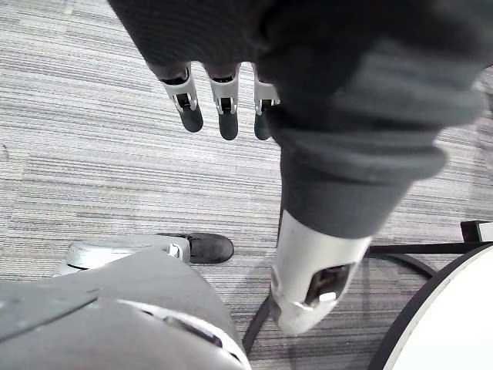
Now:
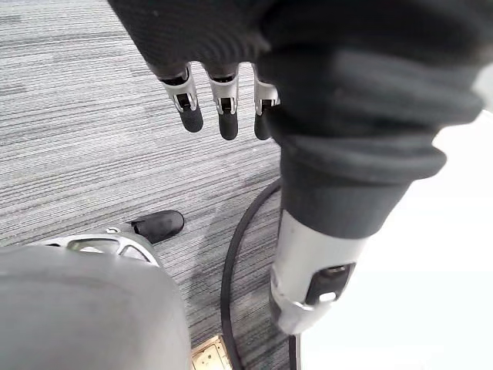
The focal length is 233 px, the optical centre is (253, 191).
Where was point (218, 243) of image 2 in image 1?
[256, 290]
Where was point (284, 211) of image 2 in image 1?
on the gripper
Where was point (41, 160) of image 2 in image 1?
[139, 151]
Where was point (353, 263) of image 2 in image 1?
on the gripper
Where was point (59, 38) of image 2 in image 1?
hidden
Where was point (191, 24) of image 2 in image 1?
on the gripper
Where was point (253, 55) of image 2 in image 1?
on the gripper
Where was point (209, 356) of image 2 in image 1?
out of view
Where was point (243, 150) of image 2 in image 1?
hidden
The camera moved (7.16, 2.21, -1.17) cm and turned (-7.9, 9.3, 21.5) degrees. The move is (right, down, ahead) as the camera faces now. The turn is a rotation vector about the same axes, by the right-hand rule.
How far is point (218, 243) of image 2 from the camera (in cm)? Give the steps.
In image 1: (256, 290)
Lens distortion: small
With the camera's turn undone = (256, 290) rotated by (7.9, -9.3, -21.5) degrees = (248, 254)
Parallax in x = 248 − 218 = 30 px
Pixels from centre = 248 − 253 = -5 px
Depth = (focal length × move right − pixels from centre × move ahead) ÷ parallax = (233 × 7.16 − (-5) × (-1.17)) ÷ 30 = (1668.28 − 5.85) ÷ 30 = 1662.43 ÷ 30 = 55.4 cm
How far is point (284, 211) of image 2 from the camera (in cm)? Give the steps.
In image 1: it moves with the camera, so can't triangulate
Depth by eye ≈ 7.5 cm
